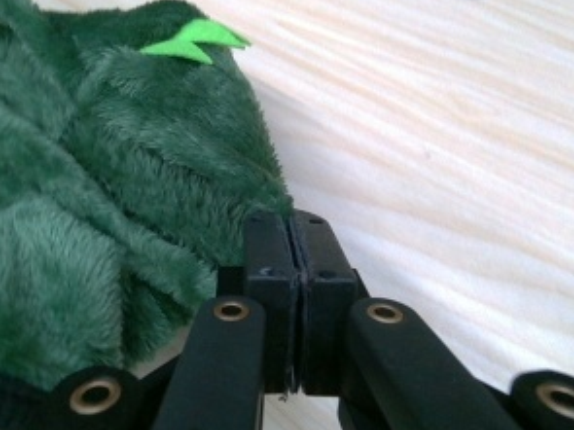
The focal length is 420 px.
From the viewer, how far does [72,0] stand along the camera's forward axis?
22.9 centimetres

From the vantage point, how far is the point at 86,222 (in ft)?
0.301

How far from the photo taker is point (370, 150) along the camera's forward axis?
18.6 cm

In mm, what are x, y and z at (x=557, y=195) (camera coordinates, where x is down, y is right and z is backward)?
(-8, 106, -178)

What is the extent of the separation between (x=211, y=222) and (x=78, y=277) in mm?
32

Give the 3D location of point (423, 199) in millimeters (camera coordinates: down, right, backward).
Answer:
(-6, 54, -175)

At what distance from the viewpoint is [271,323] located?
7.6 cm

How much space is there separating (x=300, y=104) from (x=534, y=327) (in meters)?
0.126

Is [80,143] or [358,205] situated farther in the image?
[358,205]

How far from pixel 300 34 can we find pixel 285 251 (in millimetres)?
169

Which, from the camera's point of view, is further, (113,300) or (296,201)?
(296,201)

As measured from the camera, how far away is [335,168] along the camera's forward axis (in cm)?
18.1

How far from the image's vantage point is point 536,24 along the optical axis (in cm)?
22.5

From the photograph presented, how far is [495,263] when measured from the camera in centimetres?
16.4

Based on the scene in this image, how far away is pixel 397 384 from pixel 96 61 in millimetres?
99

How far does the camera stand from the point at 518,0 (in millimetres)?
233

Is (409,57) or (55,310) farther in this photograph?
(409,57)

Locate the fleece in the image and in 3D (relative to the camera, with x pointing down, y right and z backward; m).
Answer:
(24,220), at (0.001, -0.057, -0.087)
